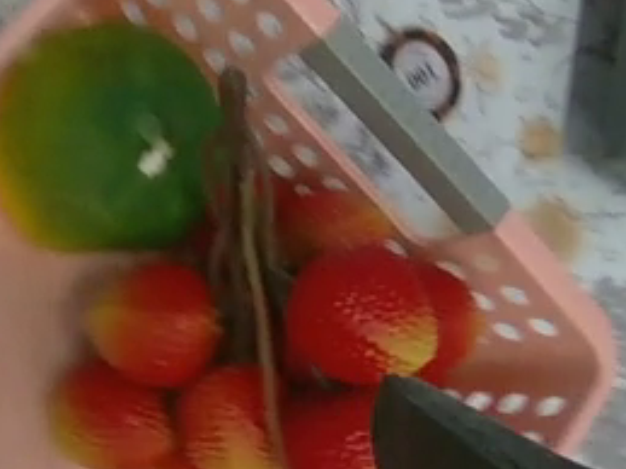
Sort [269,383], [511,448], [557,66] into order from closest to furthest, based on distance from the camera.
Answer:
[511,448], [269,383], [557,66]

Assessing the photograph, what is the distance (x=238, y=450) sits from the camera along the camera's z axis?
0.30 meters

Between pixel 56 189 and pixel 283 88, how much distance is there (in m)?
0.08

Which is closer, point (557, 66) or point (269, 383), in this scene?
point (269, 383)

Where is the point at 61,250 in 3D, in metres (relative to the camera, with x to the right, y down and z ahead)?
(-0.077, 0.005, 0.314)

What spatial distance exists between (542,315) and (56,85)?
17.0 centimetres

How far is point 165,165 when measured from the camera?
12.06 inches

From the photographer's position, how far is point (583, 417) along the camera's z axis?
34.6 cm

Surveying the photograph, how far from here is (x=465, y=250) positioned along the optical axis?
1.148 ft

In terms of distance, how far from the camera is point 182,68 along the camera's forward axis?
31.8 cm

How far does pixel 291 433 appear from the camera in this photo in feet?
0.94

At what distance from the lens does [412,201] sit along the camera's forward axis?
0.37 meters

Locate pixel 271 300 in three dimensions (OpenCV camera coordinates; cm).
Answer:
(-1.3, 1.8, 29.3)

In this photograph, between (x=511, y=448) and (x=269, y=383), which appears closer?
(x=511, y=448)

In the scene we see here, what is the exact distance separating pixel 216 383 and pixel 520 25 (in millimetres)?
241

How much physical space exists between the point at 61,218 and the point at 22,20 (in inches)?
2.52

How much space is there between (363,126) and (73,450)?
134 millimetres

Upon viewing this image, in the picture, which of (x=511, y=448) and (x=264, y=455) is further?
(x=264, y=455)

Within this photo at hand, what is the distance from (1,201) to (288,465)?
12.3cm

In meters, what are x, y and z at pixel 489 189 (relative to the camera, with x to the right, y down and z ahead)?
(0.051, -0.013, 0.337)

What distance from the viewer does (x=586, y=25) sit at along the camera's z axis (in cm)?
48.8

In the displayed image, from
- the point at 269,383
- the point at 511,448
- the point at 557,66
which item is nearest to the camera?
the point at 511,448

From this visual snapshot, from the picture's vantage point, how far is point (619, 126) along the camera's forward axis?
0.44m
